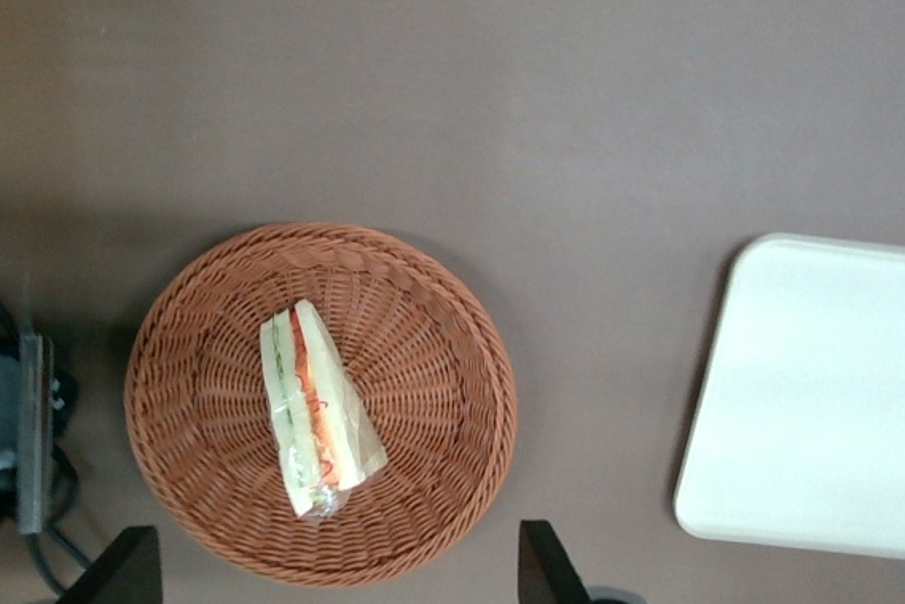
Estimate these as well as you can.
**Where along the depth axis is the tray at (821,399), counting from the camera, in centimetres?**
It's roughly 51.9 centimetres from the lens.

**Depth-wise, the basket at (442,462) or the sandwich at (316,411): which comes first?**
Should be the sandwich.

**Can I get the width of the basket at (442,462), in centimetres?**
It measures about 28.9 centimetres.

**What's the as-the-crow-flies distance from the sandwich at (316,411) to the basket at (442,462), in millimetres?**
Best guess: 148 millimetres.

